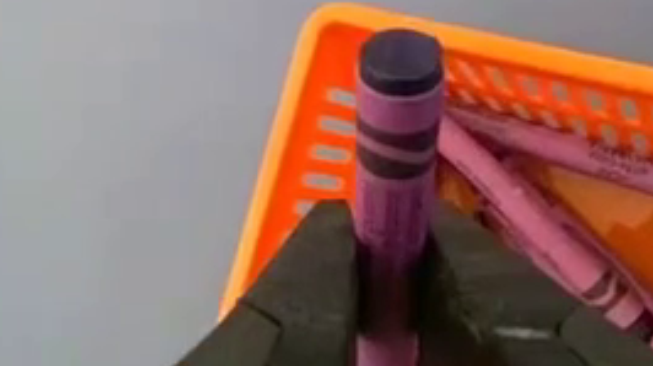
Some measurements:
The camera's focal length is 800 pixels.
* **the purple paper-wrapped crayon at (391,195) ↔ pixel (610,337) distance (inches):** 1.1
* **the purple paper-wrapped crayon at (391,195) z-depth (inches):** 3.4
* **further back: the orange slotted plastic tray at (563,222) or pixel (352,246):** orange slotted plastic tray at (563,222)
